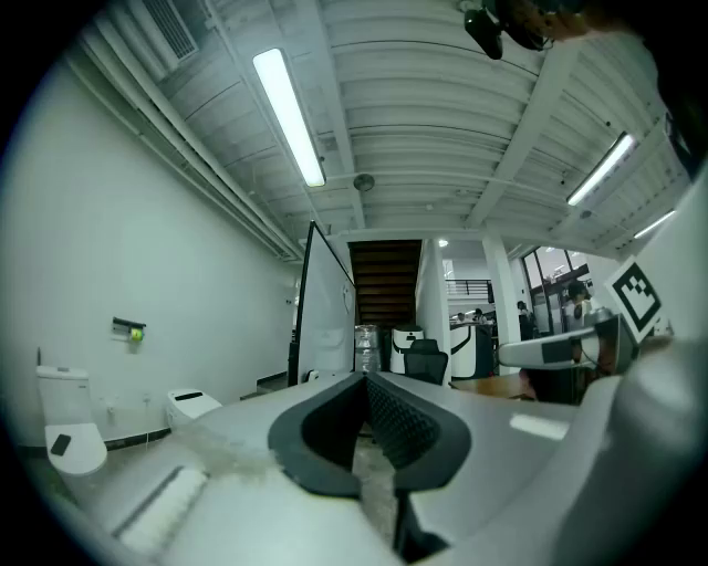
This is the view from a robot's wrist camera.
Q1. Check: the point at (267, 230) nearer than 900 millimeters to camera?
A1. nope

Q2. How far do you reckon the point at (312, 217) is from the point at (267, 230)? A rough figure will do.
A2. 71 centimeters

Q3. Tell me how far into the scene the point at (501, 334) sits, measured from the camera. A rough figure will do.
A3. 182 centimeters

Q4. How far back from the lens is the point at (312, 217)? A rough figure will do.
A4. 244 centimeters

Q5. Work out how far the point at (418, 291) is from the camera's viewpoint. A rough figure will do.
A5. 340 centimeters

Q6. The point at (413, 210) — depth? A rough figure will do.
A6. 222 centimeters

